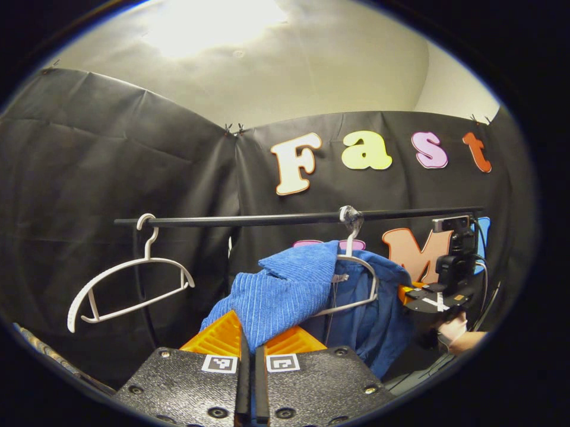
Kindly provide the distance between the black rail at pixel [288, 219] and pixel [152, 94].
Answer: My estimate is 87.9 cm.
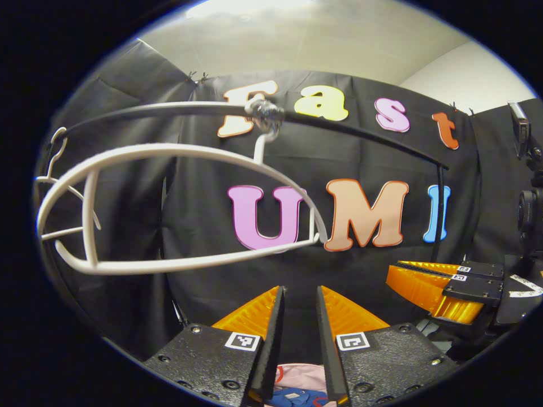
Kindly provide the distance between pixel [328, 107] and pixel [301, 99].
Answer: My estimate is 13.6 cm.
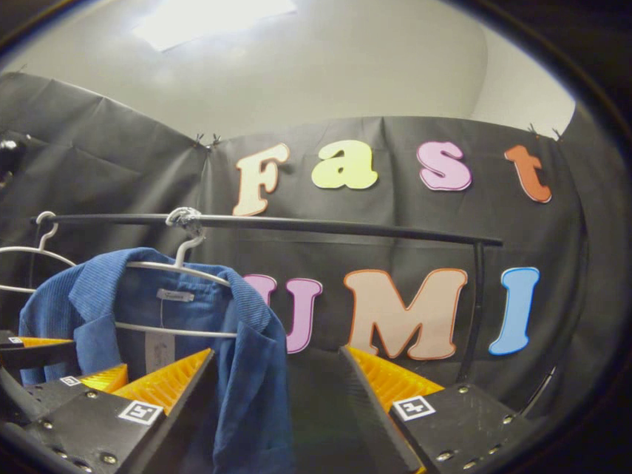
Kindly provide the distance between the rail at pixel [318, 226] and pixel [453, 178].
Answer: My estimate is 65.5 cm.
